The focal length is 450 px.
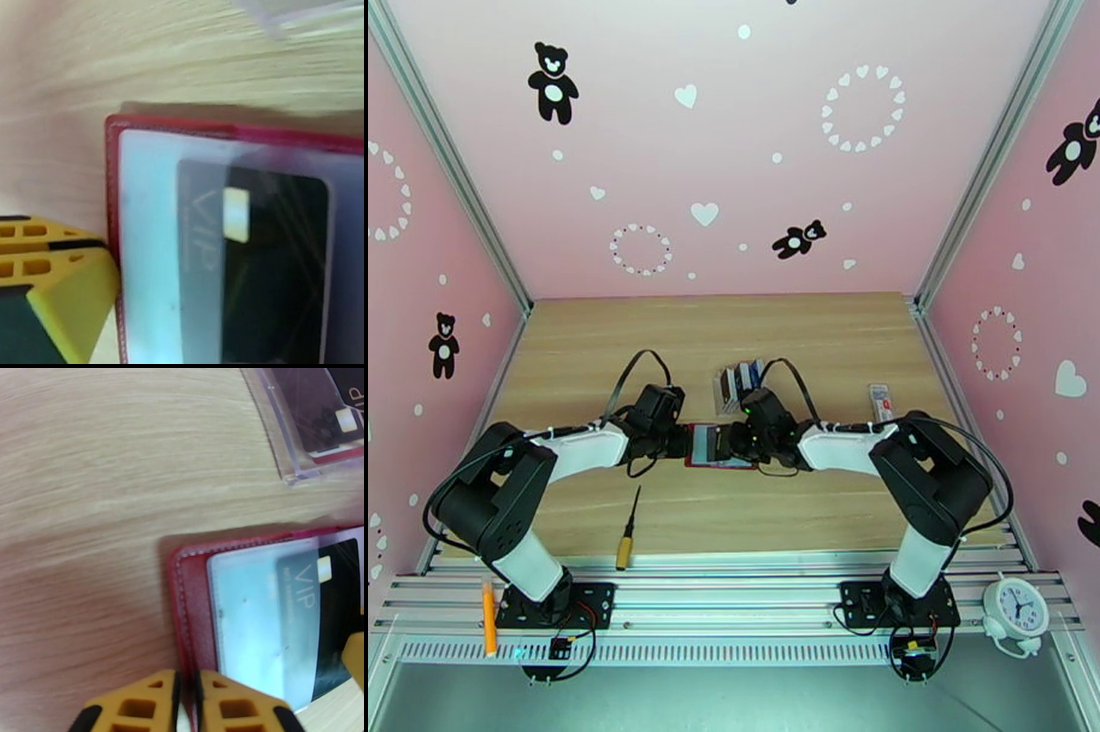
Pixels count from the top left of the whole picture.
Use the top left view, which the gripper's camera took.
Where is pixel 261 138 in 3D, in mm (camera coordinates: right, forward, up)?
(18, 103, 10)

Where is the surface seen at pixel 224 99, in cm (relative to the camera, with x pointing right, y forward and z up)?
(1.1, 11.6, 2.2)

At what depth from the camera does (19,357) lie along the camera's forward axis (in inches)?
4.85

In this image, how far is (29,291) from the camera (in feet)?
0.39

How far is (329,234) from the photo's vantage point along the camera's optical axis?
8.2 cm

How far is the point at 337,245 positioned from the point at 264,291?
0.065 ft

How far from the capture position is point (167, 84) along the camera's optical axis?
133 mm

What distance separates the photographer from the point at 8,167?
257 mm

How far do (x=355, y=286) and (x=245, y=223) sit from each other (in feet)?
0.09

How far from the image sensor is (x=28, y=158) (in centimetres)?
22.8

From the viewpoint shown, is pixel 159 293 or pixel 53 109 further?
pixel 53 109

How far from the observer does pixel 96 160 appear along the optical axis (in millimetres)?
169

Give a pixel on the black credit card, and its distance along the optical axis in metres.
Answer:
(274, 279), 0.093 metres

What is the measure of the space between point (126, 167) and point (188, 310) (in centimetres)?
4.9

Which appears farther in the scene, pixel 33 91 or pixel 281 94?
pixel 33 91

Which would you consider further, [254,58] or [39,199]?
[39,199]

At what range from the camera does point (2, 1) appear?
10.55 inches

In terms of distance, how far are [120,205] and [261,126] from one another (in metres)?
0.06
